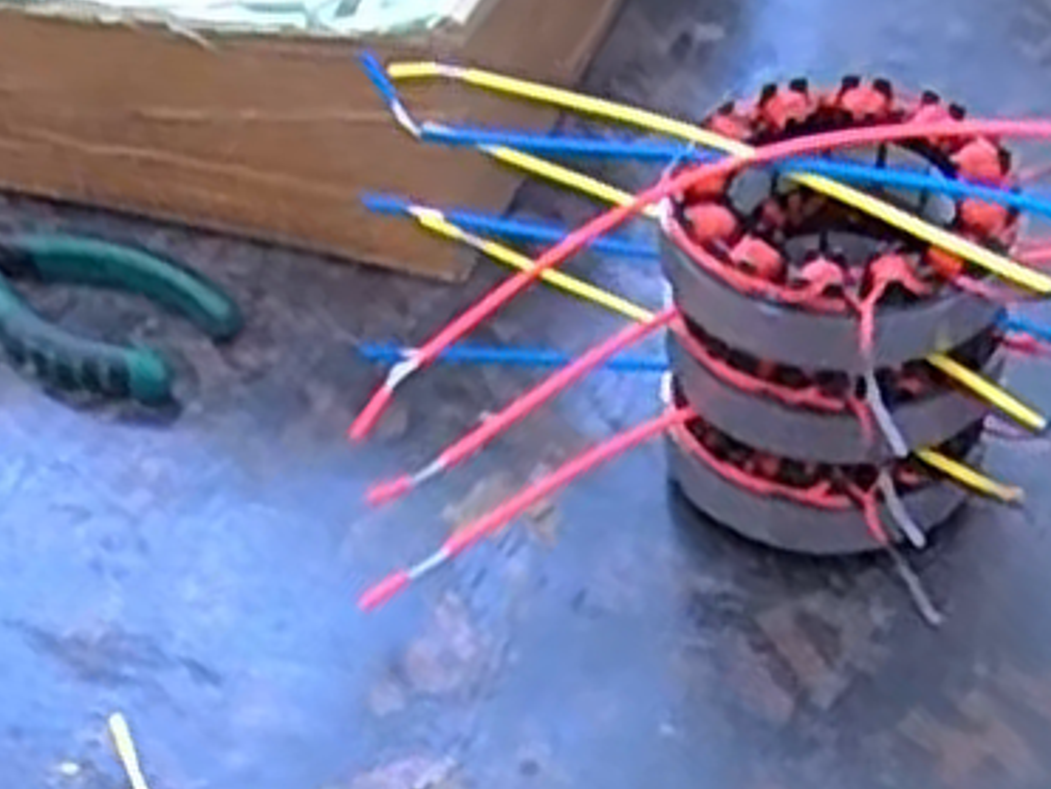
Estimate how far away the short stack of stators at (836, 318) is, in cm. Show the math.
Opposite edges: (842, 78), (842, 558)
True size ~ 12.7 cm
Apparent size = 558 - 78 = 480 px
Focal length ~ 1810 px
Distance = focal length * true size / apparent size = 1810 * 12.7 / 480 = 47.9 cm
